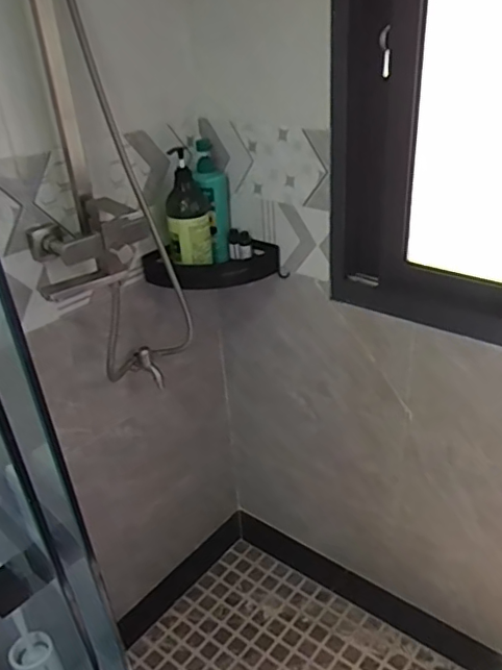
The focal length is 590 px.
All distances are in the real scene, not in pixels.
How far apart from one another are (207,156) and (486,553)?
108.4 cm

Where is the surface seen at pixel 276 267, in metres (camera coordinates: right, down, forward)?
(0.058, -0.148, 1.317)

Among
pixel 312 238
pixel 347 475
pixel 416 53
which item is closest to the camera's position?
pixel 416 53

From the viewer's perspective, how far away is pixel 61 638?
4.468ft

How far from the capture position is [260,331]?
4.745 ft

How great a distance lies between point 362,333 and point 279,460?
1.606ft

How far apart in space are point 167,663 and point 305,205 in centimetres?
116.8

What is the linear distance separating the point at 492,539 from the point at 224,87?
3.612 feet

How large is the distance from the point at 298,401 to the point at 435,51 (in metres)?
0.80

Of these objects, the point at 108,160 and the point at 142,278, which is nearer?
the point at 108,160

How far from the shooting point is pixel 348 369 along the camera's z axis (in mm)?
1331

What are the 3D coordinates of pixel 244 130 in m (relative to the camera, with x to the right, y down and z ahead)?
(-0.012, -0.410, 1.227)

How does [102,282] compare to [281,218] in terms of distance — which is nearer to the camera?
[102,282]

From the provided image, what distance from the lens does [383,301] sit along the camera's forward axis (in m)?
1.21

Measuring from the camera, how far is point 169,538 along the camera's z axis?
167.2 cm

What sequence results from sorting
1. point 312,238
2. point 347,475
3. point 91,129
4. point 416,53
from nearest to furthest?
1. point 416,53
2. point 91,129
3. point 312,238
4. point 347,475

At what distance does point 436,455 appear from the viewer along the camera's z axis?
1251 mm

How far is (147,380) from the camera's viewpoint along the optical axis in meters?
1.42

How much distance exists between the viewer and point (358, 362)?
1.30 meters

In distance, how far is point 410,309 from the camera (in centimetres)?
117.8

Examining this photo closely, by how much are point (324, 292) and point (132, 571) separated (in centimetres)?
93.7

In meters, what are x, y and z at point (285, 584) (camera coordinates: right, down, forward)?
(0.098, 0.702, 1.598)

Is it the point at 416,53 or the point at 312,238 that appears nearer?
the point at 416,53
